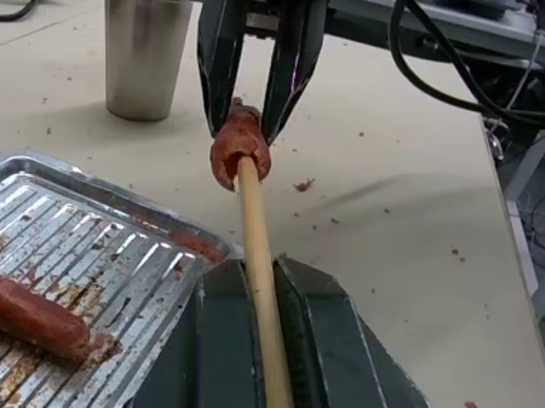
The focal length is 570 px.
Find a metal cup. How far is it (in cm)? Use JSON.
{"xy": [147, 47], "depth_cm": 36.7}
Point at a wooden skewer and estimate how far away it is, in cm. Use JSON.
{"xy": [256, 258], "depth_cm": 10.3}
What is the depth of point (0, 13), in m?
0.531
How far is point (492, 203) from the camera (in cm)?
38.4
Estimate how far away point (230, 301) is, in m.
0.079
